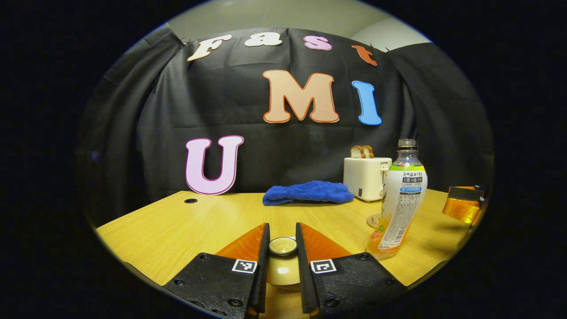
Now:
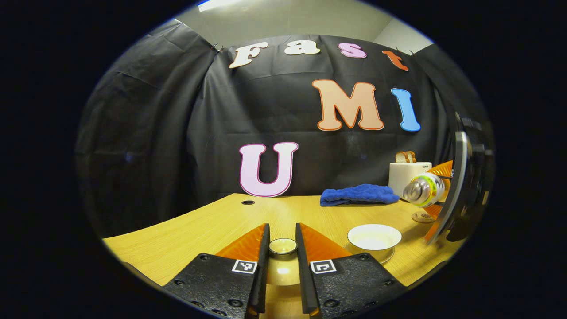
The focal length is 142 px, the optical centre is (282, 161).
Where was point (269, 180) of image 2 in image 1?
[213, 176]
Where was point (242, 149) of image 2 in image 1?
[188, 144]
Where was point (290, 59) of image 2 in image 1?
[248, 50]
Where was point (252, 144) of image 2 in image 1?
[198, 139]
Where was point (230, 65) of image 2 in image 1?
[188, 58]
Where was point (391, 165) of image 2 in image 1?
[346, 160]
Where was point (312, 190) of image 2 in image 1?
[259, 187]
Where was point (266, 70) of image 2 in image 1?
[220, 62]
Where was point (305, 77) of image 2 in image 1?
[259, 68]
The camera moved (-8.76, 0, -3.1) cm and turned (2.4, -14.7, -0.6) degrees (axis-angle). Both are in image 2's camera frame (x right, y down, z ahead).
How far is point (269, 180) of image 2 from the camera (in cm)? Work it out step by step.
In image 1: (213, 176)
Lens distortion: too large to triangulate
Depth ~ 68.3 cm
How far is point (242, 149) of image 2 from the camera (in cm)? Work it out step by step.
In image 1: (188, 144)
Lens distortion: too large to triangulate
Depth ~ 69.1 cm
